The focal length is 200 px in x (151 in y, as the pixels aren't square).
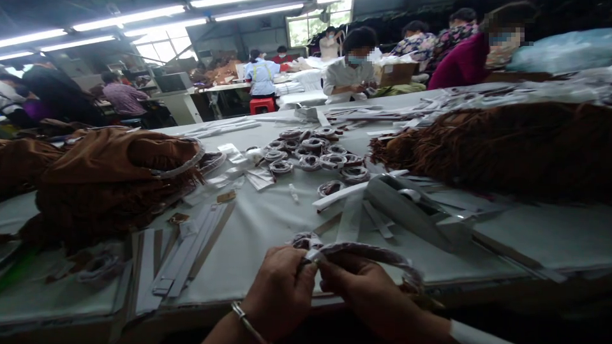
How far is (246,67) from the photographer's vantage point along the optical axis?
2.59 m

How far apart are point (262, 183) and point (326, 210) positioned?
0.775 ft

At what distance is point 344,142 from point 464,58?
145.2cm

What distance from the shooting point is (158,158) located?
1.818 feet

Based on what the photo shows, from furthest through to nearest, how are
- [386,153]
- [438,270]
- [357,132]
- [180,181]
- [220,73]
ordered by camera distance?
1. [220,73]
2. [357,132]
3. [386,153]
4. [180,181]
5. [438,270]

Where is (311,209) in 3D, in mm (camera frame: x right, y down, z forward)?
(10, 135, 572)

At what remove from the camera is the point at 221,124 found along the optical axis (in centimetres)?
121.8

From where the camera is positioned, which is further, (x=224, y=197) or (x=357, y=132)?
(x=357, y=132)

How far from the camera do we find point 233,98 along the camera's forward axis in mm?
4293

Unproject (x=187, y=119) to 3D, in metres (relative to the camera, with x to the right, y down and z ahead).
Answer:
(-1.363, -0.809, 2.015)

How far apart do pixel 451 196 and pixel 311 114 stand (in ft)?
2.78

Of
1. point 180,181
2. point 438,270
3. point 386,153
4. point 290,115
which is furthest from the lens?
point 290,115

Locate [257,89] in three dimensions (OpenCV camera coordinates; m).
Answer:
(-0.688, -1.574, 2.655)

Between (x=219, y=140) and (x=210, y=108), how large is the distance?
8.122 feet

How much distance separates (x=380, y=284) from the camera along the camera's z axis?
11.01 inches

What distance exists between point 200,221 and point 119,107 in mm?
3217

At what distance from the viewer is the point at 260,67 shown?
2514 mm

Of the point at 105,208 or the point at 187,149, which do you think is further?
the point at 187,149

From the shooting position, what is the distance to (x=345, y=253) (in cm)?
32.2

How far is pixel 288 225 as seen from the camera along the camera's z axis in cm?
52.8

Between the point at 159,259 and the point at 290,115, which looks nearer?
the point at 159,259

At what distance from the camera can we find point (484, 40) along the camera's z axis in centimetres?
155.1

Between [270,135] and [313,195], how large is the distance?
0.60 metres
